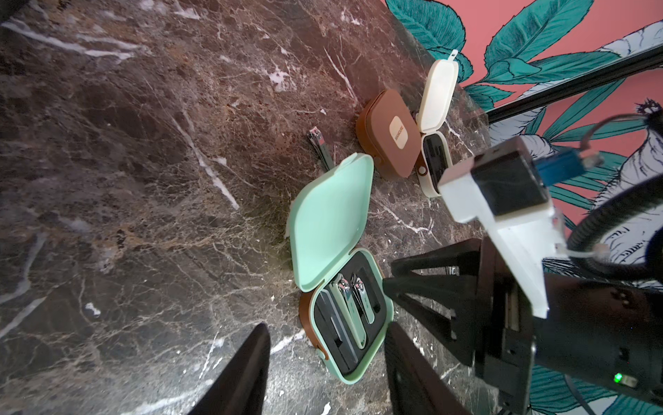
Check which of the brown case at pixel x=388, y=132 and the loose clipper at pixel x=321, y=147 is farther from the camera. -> the brown case
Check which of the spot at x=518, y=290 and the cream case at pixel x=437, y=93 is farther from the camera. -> the cream case at pixel x=437, y=93
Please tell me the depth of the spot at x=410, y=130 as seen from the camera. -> 36.9 centimeters
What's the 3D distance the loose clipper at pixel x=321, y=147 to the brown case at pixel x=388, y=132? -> 11.4 centimeters
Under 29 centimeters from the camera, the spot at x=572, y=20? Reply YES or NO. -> NO
